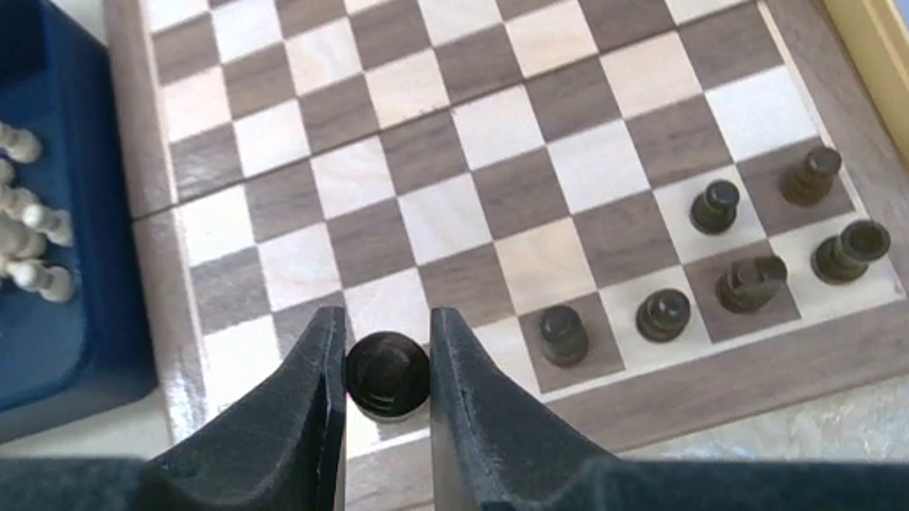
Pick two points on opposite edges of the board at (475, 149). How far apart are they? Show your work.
Physical size ≈ 28.5 cm
Endpoints: (138, 243), (838, 49)
Size in pixels = √((838 − 138)² + (243 − 49)²) = 726 px
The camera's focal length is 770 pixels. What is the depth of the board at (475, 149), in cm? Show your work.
Depth = focal length × physical size / size in pixels = 770 × 28.5 / 726 = 30.2 cm
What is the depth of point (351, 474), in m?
0.283
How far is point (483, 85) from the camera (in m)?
0.309
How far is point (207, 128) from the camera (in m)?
0.335
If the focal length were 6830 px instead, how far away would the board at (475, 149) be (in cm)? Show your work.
Depth = focal length × physical size / size in pixels = 6830 × 28.5 / 726 = 268.1 cm
